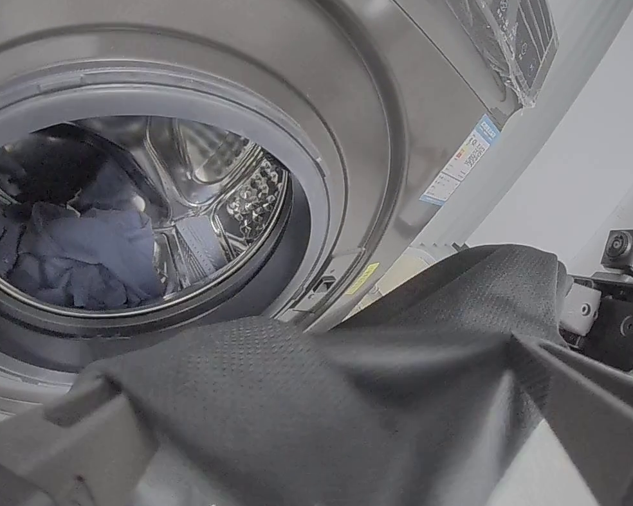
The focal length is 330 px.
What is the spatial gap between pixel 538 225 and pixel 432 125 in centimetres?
240.3

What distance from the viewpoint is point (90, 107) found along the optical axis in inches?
5.02

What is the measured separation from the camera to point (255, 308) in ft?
1.210

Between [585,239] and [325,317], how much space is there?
7.865 ft

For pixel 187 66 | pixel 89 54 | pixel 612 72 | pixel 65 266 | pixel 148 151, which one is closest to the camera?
pixel 89 54

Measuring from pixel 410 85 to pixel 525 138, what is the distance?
6.723 feet

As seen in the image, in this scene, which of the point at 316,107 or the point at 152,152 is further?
the point at 152,152

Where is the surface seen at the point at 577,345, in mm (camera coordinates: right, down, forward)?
(155, 65, 170)

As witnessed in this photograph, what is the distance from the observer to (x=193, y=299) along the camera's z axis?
15.89 inches

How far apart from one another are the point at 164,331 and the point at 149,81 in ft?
1.024

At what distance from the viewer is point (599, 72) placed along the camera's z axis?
1.621 m

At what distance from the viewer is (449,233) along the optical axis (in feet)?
7.160

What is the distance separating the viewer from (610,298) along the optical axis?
15.8 centimetres

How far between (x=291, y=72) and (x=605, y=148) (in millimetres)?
2597

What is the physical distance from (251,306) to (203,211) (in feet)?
1.000

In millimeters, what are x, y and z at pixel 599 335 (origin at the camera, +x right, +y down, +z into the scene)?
(163, 59, 159)

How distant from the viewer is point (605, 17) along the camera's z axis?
4.061 feet

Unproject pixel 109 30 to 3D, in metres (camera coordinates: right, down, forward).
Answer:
(-0.093, -0.090, 0.111)

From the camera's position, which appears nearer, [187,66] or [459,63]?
[187,66]

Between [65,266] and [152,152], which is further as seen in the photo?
[152,152]

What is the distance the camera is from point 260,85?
16.8 centimetres

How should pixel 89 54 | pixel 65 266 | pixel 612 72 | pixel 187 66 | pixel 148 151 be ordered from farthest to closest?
1. pixel 612 72
2. pixel 148 151
3. pixel 65 266
4. pixel 187 66
5. pixel 89 54

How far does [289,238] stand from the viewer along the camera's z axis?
0.337m
